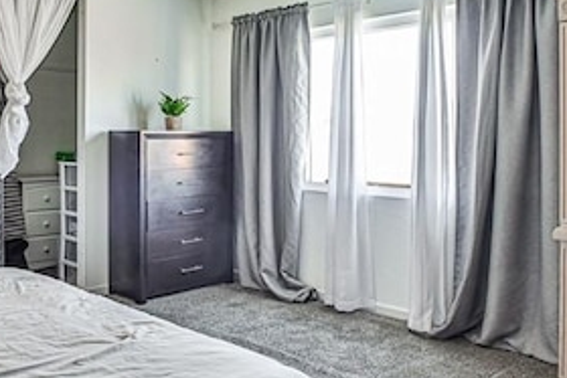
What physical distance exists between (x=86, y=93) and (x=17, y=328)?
2943 millimetres

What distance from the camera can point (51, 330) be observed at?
6.59 ft

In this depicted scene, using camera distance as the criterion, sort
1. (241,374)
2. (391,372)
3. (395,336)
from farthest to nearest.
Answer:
(395,336) → (391,372) → (241,374)

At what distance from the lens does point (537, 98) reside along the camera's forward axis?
138 inches

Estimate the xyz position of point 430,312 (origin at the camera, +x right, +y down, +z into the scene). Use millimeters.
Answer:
(873, 737, 3932)

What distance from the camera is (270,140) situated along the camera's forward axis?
189 inches

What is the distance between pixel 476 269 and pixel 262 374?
2389mm

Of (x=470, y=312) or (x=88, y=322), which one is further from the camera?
(x=470, y=312)

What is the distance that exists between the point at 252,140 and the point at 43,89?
7.15ft

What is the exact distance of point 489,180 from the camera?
3696 millimetres

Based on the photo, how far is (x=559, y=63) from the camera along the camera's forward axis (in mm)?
3092

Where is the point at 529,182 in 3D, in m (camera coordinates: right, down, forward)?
(1.34, -0.05, 3.58)

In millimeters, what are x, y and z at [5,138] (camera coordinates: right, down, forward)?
(-1966, -359, 4222)

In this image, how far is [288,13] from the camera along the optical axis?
4663 mm

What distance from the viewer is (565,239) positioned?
2.87m

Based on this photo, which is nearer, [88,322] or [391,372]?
[88,322]

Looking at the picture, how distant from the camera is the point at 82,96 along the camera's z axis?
4.65 m

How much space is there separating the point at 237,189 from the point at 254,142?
440 millimetres

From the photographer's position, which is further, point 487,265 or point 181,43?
point 181,43

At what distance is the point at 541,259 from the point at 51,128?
169 inches

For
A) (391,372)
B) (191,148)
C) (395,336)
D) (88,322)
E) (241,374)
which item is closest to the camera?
(241,374)

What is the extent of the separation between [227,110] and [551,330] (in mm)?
3022

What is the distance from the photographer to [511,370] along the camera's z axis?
3.39 metres
